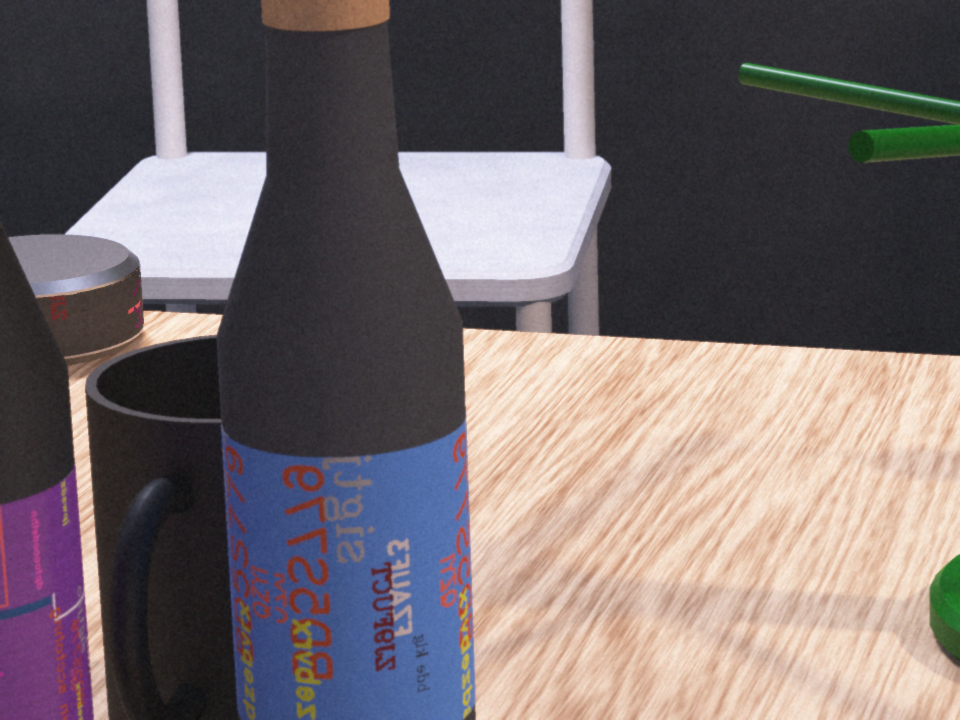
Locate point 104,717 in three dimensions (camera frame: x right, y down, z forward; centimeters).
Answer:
(-10.7, 10.2, 85.6)

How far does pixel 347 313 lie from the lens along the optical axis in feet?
2.311

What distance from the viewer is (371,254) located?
707 millimetres

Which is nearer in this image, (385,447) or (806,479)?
(385,447)

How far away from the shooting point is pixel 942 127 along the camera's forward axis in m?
0.768

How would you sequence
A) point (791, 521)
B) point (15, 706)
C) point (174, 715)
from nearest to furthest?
point (15, 706)
point (174, 715)
point (791, 521)

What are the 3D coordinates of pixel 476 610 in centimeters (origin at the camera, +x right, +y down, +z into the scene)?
(-0.1, 7.7, 92.6)

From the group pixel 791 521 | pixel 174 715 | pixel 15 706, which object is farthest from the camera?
pixel 791 521

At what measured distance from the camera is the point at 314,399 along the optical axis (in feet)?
2.319

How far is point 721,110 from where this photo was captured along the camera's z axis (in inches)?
134.96

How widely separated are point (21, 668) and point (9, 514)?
38 millimetres

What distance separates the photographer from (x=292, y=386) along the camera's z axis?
70.7 cm

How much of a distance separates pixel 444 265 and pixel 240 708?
5.390 ft

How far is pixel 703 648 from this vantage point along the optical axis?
0.891 metres

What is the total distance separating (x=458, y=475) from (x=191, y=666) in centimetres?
11.0

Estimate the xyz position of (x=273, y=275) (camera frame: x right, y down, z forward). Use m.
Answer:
(-0.049, -0.020, 0.709)

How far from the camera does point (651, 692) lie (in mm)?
861

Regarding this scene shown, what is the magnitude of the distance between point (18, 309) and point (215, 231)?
1.831 meters

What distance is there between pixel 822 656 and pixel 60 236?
475mm

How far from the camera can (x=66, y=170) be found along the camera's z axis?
355.2cm

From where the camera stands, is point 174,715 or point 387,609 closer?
point 387,609

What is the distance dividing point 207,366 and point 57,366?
0.156 meters
